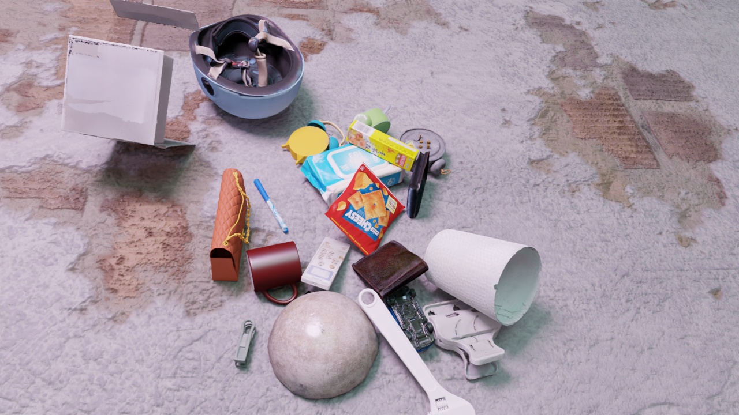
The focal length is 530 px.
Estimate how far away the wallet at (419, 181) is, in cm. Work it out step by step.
Opposite edges: (423, 152), (410, 218)
True size ~ 13.5 cm
Size in the image = sqrt((423 - 410)**2 + (218 - 152)**2) = 67 px
Depth = focal length * true size / size in the image = 530 * 13.5 / 67 = 106.8 cm
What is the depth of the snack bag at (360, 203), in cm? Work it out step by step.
Opposite edges: (336, 199), (380, 243)
True size ~ 11.9 cm
Size in the image = sqrt((380 - 336)**2 + (243 - 199)**2) = 62 px
Depth = focal length * true size / size in the image = 530 * 11.9 / 62 = 101.7 cm
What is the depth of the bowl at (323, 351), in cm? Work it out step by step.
Opposite edges: (267, 345), (378, 345)
True size ~ 17.5 cm
Size in the image = 378 - 267 = 111 px
Depth = focal length * true size / size in the image = 530 * 17.5 / 111 = 83.6 cm
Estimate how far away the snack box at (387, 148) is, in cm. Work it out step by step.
Opposite edges: (348, 128), (414, 161)
True size ~ 14.9 cm
Size in the image = sqrt((414 - 348)**2 + (161 - 128)**2) = 74 px
Depth = focal length * true size / size in the image = 530 * 14.9 / 74 = 106.7 cm
